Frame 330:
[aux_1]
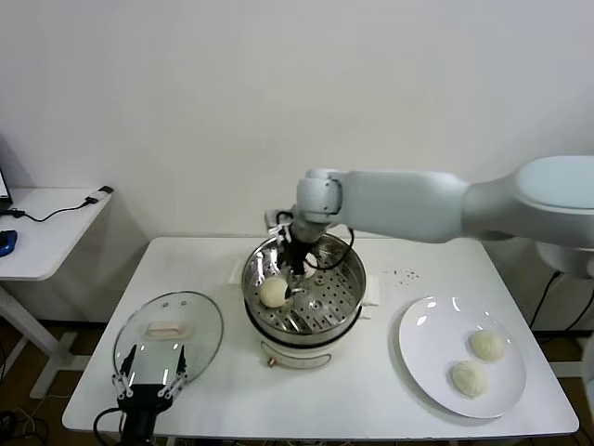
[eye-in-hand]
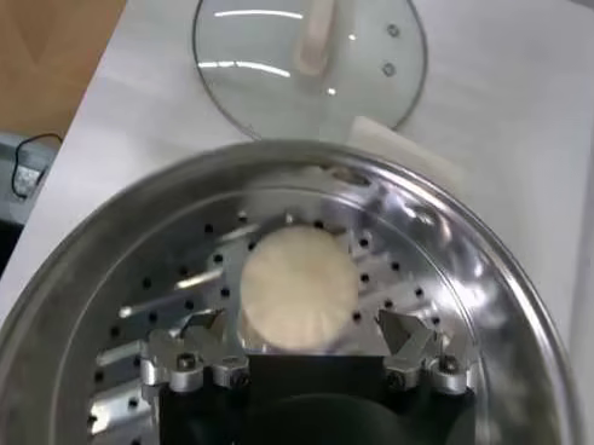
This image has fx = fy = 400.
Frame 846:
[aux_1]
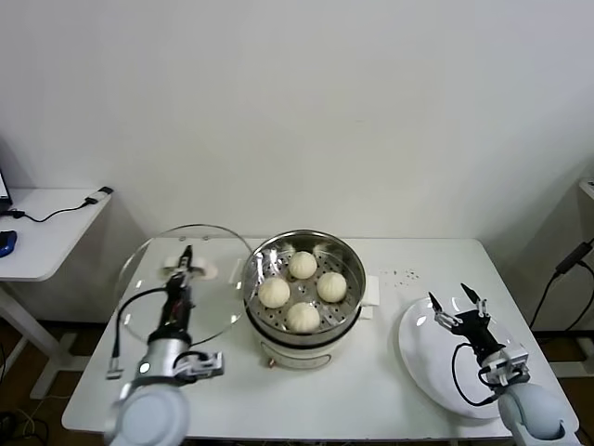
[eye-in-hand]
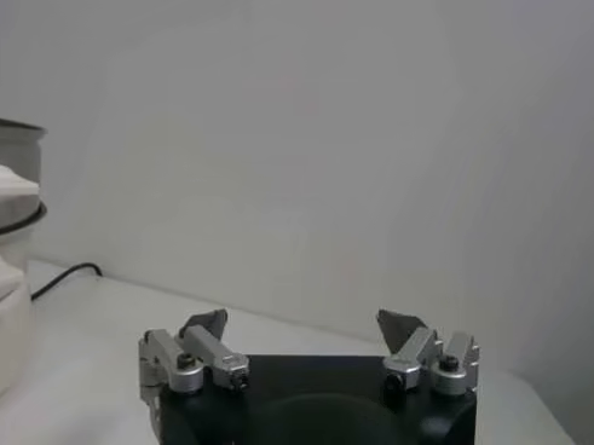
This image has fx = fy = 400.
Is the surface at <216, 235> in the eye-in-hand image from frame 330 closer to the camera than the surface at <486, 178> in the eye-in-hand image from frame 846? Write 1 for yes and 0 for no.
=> 1
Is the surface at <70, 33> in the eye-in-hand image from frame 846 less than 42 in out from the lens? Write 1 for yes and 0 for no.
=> 1
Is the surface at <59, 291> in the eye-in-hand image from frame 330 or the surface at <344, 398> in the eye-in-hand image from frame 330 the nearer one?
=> the surface at <344, 398> in the eye-in-hand image from frame 330
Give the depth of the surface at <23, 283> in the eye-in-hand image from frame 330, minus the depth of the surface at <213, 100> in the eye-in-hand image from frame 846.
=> -6.0 in
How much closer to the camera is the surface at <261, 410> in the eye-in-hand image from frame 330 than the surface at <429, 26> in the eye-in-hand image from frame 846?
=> 13.5 in
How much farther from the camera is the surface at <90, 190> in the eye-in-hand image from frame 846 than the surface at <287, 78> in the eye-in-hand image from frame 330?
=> 5.0 in
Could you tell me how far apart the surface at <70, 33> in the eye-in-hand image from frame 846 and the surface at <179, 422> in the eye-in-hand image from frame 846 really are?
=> ~24.4 in
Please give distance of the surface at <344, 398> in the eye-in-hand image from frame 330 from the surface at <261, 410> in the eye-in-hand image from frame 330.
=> ~1.1 in
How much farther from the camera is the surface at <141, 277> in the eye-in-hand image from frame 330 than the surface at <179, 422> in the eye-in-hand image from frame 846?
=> 5.5 in
